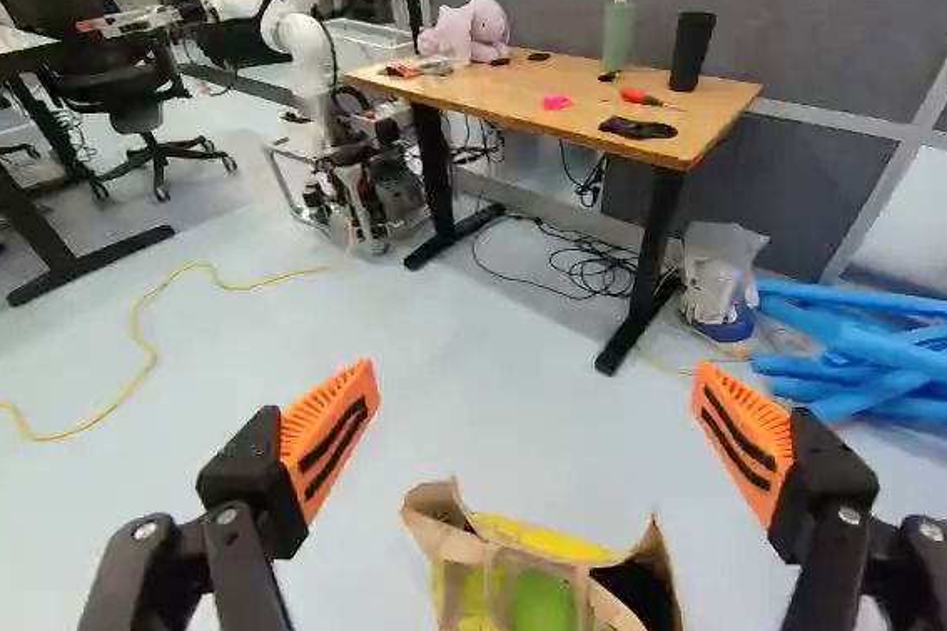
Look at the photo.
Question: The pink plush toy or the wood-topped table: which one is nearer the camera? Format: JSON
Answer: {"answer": "wood-topped table"}

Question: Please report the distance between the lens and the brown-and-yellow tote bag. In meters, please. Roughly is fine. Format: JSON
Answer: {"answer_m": 0.67}

